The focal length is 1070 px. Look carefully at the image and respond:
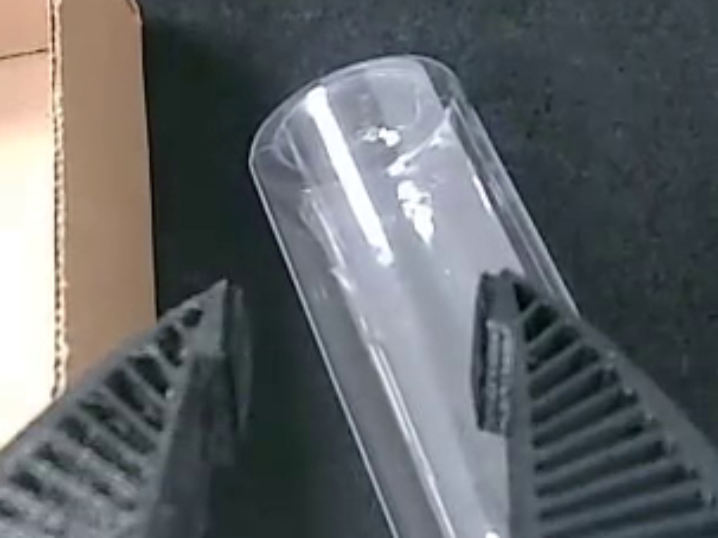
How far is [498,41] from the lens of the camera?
8.71 inches

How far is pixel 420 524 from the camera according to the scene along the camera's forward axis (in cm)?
19.0

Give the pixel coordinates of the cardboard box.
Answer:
(95, 171)

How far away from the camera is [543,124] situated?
0.213 metres

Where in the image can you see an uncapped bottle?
[404,252]

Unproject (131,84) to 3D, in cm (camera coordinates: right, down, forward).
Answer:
(-4.8, -3.9, 22.4)

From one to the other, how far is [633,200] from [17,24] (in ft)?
0.442

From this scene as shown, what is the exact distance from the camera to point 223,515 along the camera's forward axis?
0.662 ft

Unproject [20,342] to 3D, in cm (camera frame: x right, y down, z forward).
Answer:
(-6.9, 1.5, 22.1)

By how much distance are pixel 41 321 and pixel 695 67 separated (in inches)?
5.57

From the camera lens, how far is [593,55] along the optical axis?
8.50 inches

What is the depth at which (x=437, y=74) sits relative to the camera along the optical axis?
0.218 m

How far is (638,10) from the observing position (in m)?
0.217

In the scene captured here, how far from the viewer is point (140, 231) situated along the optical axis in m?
0.215
